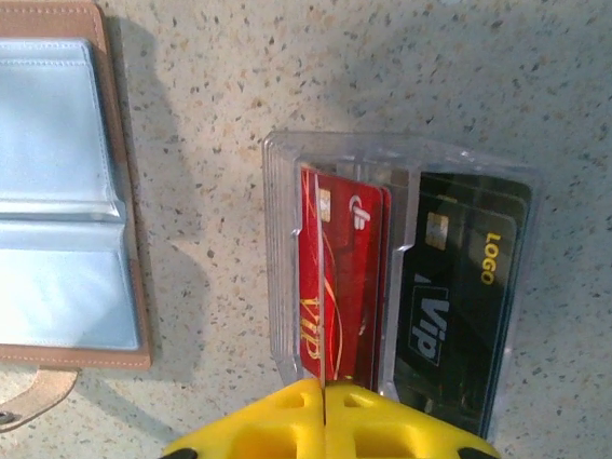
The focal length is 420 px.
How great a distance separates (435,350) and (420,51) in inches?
4.23

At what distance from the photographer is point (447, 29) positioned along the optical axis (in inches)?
6.00

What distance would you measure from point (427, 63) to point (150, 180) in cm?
12.1

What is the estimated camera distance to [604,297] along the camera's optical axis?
179 mm

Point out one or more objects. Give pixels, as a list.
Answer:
- card [312,294]

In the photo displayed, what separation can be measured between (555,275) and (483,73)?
0.091 m

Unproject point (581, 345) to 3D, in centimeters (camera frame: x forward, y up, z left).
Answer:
(18.7, -5.3, -12.7)

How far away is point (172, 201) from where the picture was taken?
18.3 centimetres

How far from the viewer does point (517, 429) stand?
20.5 cm

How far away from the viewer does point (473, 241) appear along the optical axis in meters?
0.121

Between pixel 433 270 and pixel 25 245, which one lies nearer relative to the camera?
pixel 433 270

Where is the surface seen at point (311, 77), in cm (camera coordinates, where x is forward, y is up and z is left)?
(16.2, 5.8, -0.2)

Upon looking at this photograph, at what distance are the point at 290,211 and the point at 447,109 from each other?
0.071m

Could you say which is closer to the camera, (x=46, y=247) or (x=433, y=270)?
(x=433, y=270)

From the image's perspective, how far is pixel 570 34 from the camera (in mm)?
149

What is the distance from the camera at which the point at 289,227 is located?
169 mm

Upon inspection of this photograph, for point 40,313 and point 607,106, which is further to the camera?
point 40,313

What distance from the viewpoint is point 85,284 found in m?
0.186
